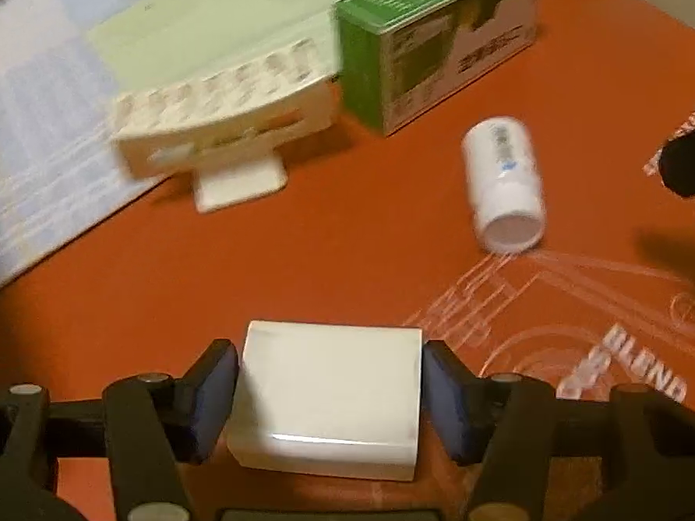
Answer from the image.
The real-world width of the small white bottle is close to 1 inch.
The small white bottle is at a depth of 8 inches.
